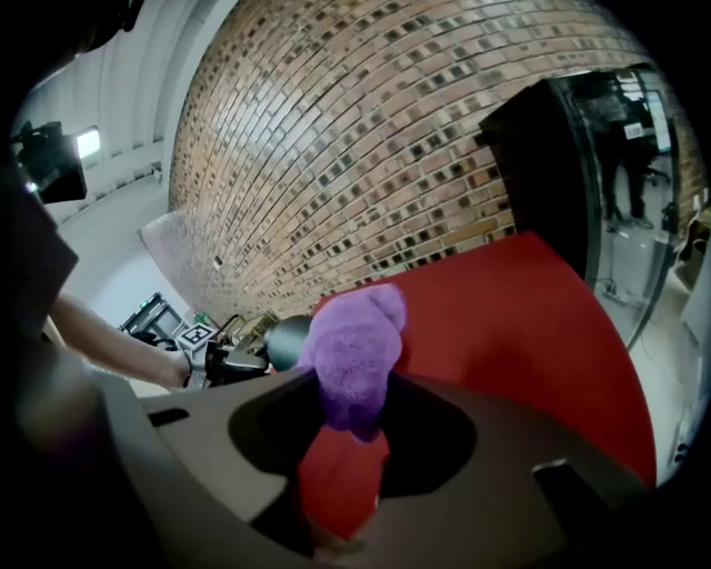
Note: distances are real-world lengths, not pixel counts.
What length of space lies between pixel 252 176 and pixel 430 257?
1.031 meters

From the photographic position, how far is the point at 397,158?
20.59 inches

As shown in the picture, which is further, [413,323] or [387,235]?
[387,235]

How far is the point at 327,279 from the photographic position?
41.15 inches

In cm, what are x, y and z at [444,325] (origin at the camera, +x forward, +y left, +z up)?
(28.6, -17.2, -8.2)

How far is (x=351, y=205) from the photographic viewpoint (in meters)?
0.699

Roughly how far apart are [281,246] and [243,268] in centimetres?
64.8

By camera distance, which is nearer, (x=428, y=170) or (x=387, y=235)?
(x=428, y=170)

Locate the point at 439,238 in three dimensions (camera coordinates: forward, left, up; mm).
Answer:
(648, -363, 183)

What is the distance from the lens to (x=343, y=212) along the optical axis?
0.735m

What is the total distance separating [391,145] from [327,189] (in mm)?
330

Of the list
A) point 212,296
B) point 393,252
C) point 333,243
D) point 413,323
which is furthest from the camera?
point 212,296

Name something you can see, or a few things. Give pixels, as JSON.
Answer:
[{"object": "kettle", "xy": [284, 339]}]

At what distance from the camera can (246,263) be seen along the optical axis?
4.272 ft

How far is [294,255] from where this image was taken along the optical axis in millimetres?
1019

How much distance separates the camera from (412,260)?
759mm

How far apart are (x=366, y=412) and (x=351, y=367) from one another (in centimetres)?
3.0

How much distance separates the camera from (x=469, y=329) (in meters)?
0.247
